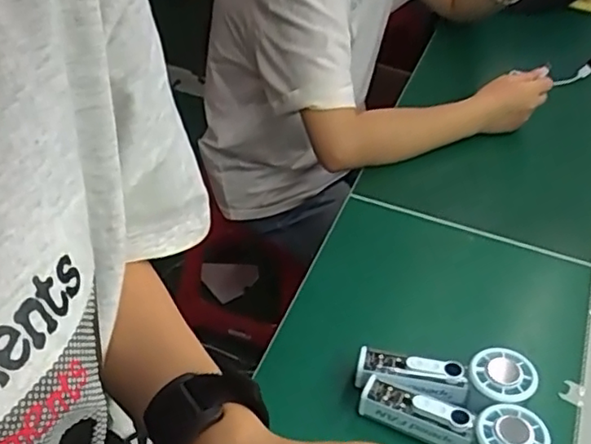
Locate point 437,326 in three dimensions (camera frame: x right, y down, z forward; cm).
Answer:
(19.5, 14.7, 85.0)

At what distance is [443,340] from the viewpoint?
2.760 feet

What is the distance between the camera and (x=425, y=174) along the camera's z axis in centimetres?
96.0

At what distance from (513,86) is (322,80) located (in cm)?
27.2

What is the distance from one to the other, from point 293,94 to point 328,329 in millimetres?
343

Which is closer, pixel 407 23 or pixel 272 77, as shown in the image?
pixel 272 77

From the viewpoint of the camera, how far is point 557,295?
735 millimetres

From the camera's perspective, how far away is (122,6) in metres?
0.256

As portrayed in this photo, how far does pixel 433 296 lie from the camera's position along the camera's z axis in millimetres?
858

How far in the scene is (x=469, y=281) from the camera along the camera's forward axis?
826 millimetres

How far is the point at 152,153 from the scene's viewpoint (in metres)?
0.307

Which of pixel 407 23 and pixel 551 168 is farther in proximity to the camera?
pixel 407 23

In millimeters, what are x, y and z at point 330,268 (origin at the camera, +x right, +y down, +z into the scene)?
(53, 75, 950)

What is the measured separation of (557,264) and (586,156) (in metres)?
0.233

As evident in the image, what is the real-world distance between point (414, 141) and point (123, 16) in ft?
2.125

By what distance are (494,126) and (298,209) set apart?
345 mm

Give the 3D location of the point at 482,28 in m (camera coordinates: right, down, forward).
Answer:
(0.347, -0.352, 1.271)

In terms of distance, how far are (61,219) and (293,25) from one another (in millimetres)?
665

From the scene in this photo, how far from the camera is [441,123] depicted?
874 mm

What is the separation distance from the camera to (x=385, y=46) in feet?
3.801
